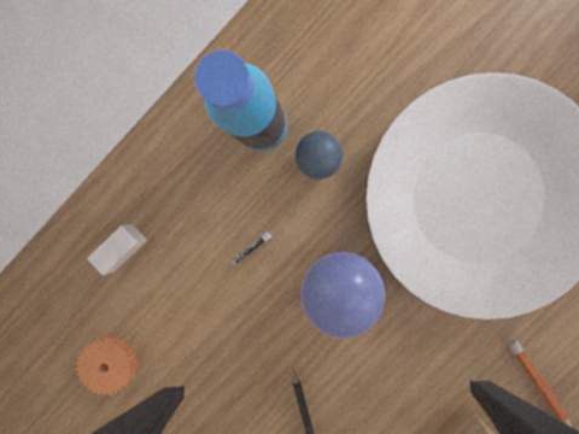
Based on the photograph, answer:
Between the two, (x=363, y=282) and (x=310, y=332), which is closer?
(x=363, y=282)

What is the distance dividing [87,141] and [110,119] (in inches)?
4.10

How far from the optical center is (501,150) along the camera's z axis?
26.2 centimetres

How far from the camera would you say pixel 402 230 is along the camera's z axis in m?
0.269

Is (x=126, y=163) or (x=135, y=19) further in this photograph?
(x=135, y=19)

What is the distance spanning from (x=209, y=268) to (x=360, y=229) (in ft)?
0.465

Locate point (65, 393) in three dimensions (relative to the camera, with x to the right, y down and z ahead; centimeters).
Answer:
(-20.7, 16.6, 32.3)

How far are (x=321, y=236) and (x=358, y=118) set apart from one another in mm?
110

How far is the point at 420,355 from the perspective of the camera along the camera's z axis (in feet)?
0.924

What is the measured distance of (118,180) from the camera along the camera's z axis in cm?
30.8

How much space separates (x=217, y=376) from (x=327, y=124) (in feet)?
0.826

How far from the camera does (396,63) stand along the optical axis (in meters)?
0.274

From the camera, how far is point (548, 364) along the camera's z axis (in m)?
0.268

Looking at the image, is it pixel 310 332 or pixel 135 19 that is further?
pixel 135 19

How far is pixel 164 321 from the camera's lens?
30.9 cm

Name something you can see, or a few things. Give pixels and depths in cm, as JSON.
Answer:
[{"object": "block", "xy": [117, 248], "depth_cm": 29.4}, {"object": "bottle", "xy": [240, 100], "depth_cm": 18.4}, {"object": "ball", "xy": [343, 294], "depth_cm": 22.2}, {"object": "bolt", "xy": [253, 246], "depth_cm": 28.8}, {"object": "plate", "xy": [491, 195], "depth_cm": 26.4}, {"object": "pencil", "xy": [302, 403], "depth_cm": 28.9}]

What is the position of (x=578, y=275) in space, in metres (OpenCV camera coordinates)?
(0.237, 0.048, 0.240)

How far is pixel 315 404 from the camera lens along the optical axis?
0.968 ft
